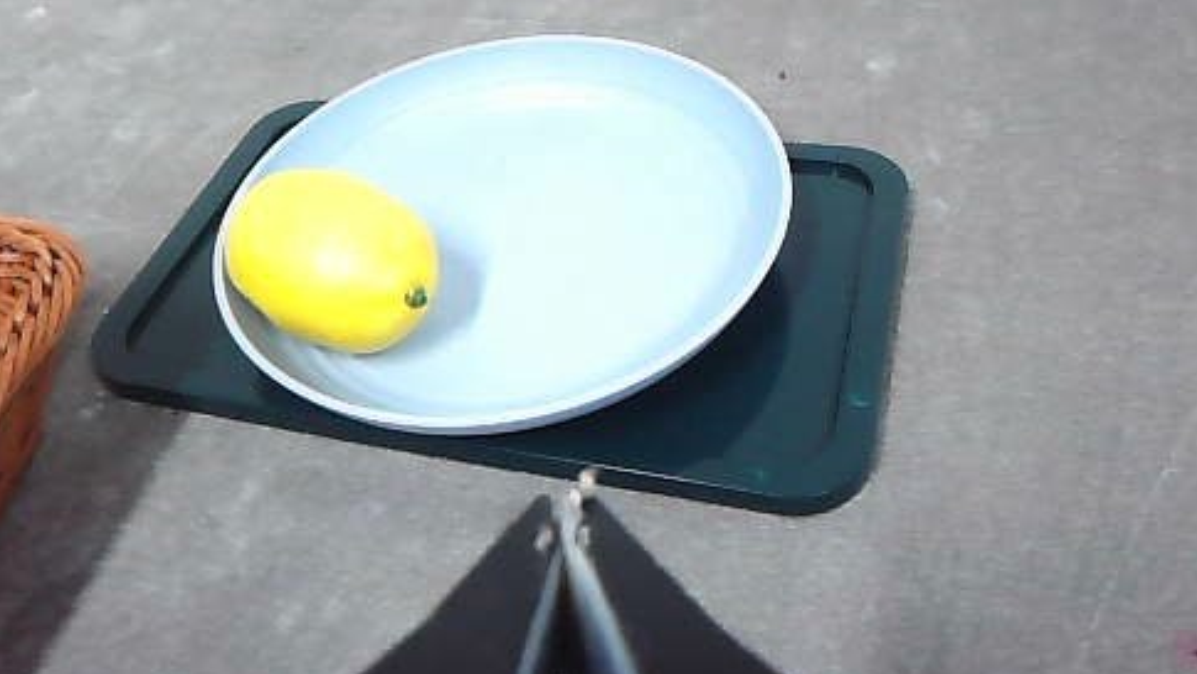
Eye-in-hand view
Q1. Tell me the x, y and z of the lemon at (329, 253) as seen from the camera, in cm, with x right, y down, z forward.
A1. (-7.2, -1.7, 33.9)

